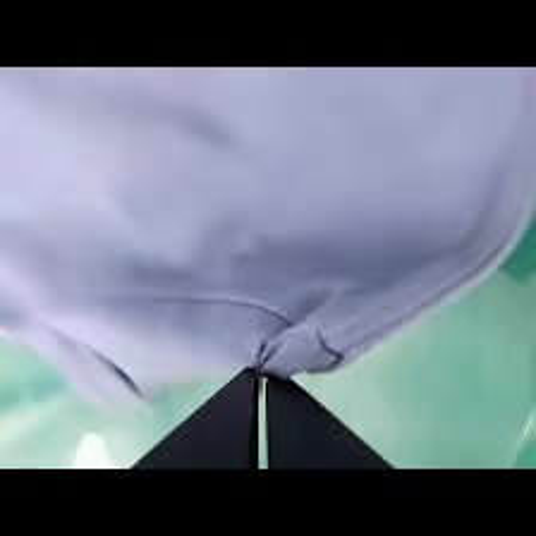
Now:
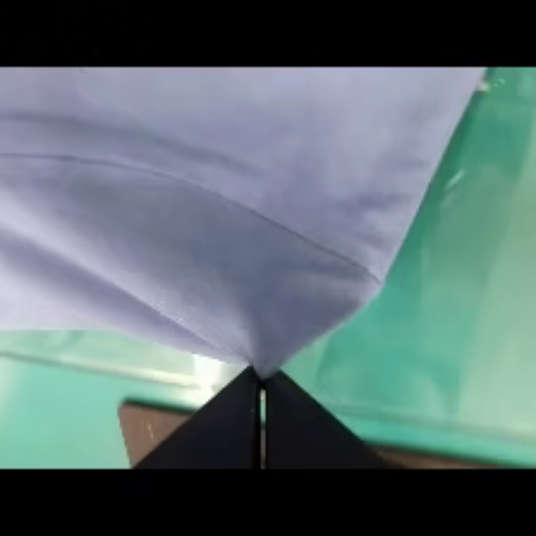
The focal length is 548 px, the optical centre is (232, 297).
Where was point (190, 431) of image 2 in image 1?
on the gripper
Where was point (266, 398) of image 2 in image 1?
on the gripper
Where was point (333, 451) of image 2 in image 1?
on the gripper
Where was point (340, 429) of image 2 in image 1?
on the gripper
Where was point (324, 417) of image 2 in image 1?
on the gripper
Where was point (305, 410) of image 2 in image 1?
on the gripper
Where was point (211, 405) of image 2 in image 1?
on the gripper
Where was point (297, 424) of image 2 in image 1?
on the gripper
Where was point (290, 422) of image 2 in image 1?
on the gripper
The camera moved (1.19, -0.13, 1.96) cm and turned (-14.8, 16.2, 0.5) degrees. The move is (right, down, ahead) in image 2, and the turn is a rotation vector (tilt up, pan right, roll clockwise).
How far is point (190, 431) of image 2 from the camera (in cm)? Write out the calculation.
In image 1: it moves with the camera, so can't triangulate
Depth by eye ≈ 11.9 cm
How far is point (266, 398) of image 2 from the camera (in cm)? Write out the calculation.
In image 1: it moves with the camera, so can't triangulate
Depth by eye ≈ 14.5 cm
